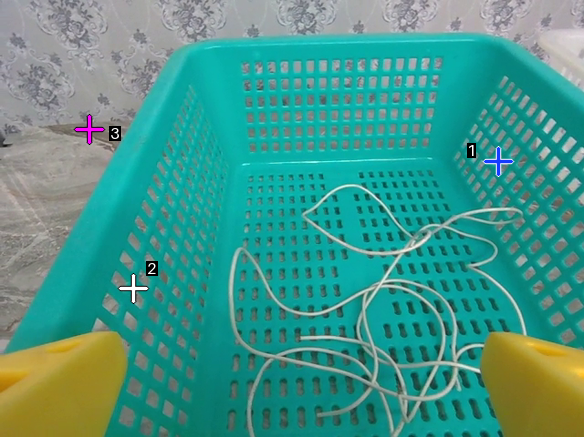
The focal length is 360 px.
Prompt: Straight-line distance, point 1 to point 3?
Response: about 395 mm

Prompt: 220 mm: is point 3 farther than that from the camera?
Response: yes

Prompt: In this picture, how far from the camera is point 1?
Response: about 262 mm

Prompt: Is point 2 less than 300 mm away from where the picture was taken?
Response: yes

